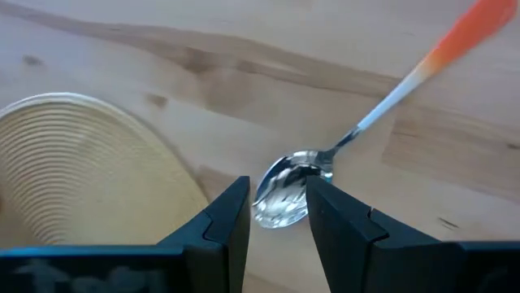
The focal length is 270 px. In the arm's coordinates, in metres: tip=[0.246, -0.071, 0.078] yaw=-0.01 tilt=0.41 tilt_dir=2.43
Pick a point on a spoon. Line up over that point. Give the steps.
Spoon: at (286, 195)
Where the gripper would land: (309, 161)
Gap right in the picture ~ -0.014 m
Gap up in the picture ~ -0.023 m
Picture right, in the arm's axes = (cos(yaw), sin(yaw)) = (cos(-0.01), sin(-0.01)) = (1.000, -0.010)
Picture up, in the arm's axes = (-sin(yaw), cos(yaw)) = (0.010, 1.000)
Move = gap right * picture right + gap up * picture up = -0.014 * (1.000, -0.010) + (-0.023) * (0.010, 1.000) = (-0.014, -0.023) m
New position = tip + move = (0.246, -0.071) + (-0.014, -0.023) = (0.232, -0.094) m
Distance to move = sqrt((-0.014)**2 + (-0.023)**2) = 0.027 m
Lined up already (within 0.02 m)? 0.027 >= 0.02, so no
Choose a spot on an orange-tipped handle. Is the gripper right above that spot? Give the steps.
Orange-tipped handle: at (475, 29)
Where the gripper would land: (309, 161)
Gap right in the picture ~ 0.095 m
Gap up in the picture ~ 0.083 m
Picture right, in the arm's axes = (cos(yaw), sin(yaw)) = (cos(-0.01), sin(-0.01)) = (1.000, -0.010)
Picture up, in the arm's axes = (-sin(yaw), cos(yaw)) = (0.010, 1.000)
Move = gap right * picture right + gap up * picture up = 0.095 * (1.000, -0.010) + 0.083 * (0.010, 1.000) = (0.096, 0.082) m
New position = tip + move = (0.246, -0.071) + (0.096, 0.082) = (0.342, 0.011) m
Distance to move = sqrt(0.096**2 + 0.082**2) = 0.126 m
Lined up (within 0.02 m)? 0.126 >= 0.02, so no
